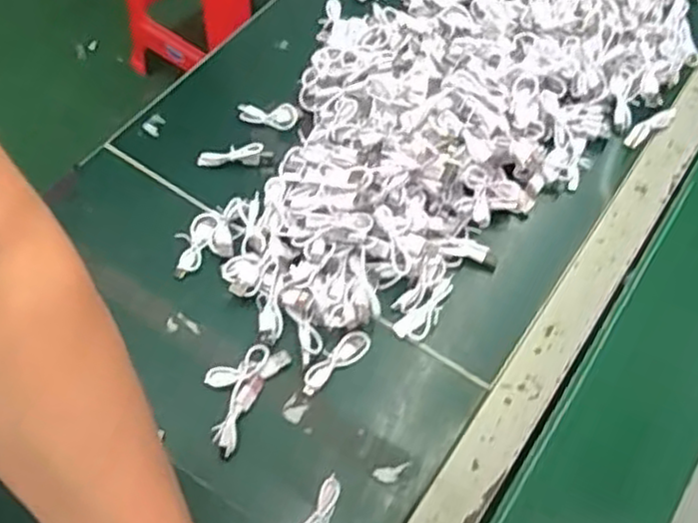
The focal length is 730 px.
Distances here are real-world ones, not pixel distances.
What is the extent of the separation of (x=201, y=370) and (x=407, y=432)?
0.16 meters

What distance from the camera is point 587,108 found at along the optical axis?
0.69 m

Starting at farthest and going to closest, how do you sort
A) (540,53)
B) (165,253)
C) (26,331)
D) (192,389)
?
(540,53)
(165,253)
(192,389)
(26,331)

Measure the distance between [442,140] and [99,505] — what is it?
1.295 ft

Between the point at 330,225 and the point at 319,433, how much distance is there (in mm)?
160

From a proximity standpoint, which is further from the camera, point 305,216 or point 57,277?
point 305,216

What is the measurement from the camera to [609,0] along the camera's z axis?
73.7 centimetres

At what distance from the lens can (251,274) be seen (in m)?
0.58

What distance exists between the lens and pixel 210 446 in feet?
1.70

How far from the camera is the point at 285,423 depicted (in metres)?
0.53

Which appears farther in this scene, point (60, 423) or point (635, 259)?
point (635, 259)

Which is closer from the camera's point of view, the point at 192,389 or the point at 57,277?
the point at 57,277

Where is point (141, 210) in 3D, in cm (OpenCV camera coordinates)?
(-17.9, -4.4, 62.7)

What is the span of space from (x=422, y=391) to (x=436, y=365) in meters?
0.03

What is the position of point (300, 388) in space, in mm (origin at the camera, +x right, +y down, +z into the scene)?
(-36, 95, 540)

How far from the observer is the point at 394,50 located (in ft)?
2.21

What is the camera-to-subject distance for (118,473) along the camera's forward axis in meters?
0.31

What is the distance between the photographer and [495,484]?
0.51 metres

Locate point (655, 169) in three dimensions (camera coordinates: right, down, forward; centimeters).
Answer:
(28.2, -8.5, 66.8)

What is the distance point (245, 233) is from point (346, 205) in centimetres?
9.7

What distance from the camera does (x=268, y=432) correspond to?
524 mm

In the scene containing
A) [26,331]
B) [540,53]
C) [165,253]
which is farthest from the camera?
[540,53]

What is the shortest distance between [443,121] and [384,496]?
0.30 m
